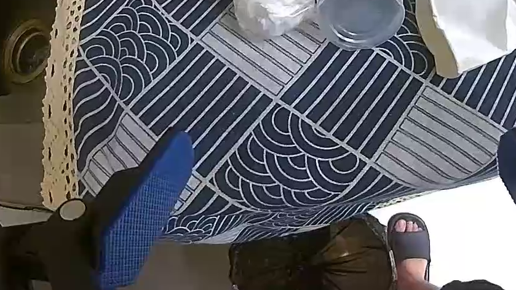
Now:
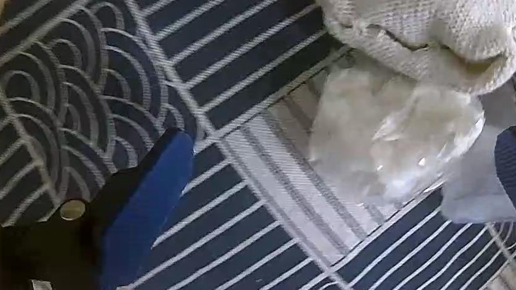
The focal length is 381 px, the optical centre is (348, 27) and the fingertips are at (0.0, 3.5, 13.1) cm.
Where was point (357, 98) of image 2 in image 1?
out of view
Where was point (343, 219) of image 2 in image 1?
[275, 65]
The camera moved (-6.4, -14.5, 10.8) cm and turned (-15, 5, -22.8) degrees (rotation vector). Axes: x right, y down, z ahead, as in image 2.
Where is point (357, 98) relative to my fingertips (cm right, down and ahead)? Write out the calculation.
In image 1: out of view, so can't triangulate
Depth by eye ~ 11.9 cm
Right of the camera = (x - centre x) * depth / focal length = (357 - 348) * 11.9 / 381 = 0.3 cm
Down from the camera = (y - centre y) * depth / focal length = (98 - 27) * 11.9 / 381 = 2.2 cm
From the fingertips = (right, down, depth) - fingertips = (0.3, 2.2, 11.9) - (0.0, 3.5, 13.1) = (0.3, -1.3, -1.2) cm
Between the fingers? maybe
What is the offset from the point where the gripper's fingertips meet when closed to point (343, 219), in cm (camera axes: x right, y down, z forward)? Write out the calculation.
In image 1: (275, 65)
Lens distortion: large, but it mostly cancels out here
With the camera's turn undone = (275, 65) rotated by (15, -5, 22.8) degrees = (250, -73)
Disparity in y = -73 - 219 = -292 px
Pixels from centre = -73 - 27 = -100 px
Depth = (focal length * move down - pixels from centre * move ahead) / disparity = (381 * (-14.5) - (-100) * 10.8) / (-292) = (-5524.5 - (-1080)) / (-292) = -4444.5 / (-292) = 15.2 cm
Right of the camera ~ -0.2 cm
Down from the camera ~ 8.4 cm
From the fingertips = (right, down, depth) - fingertips = (-0.2, 8.4, 15.2) - (0.0, 3.5, 13.1) = (-0.2, 4.9, 2.1) cm
Between the fingers? no
